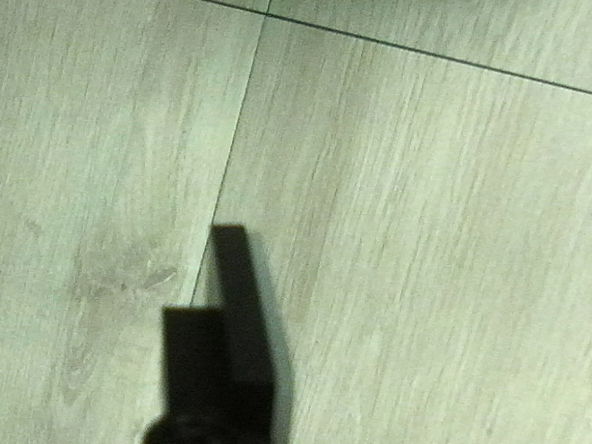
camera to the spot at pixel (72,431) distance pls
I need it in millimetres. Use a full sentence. From where the picture was taken, the spot at pixel (72,431) is about 502 millimetres away.
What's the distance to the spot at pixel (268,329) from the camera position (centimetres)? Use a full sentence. Relative to the camera, the spot at pixel (268,329) sits at a depth of 12.1 centimetres.
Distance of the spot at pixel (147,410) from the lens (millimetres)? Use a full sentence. The spot at pixel (147,410) lies at roughly 497 millimetres from the camera.
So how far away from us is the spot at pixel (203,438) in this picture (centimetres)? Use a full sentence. From the viewpoint of this photo, the spot at pixel (203,438) is 10.5 centimetres away.
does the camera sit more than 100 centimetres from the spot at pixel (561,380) no
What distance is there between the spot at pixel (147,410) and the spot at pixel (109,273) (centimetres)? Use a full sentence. distance from the spot at pixel (147,410) to the spot at pixel (109,273) is roughly 7.6 centimetres
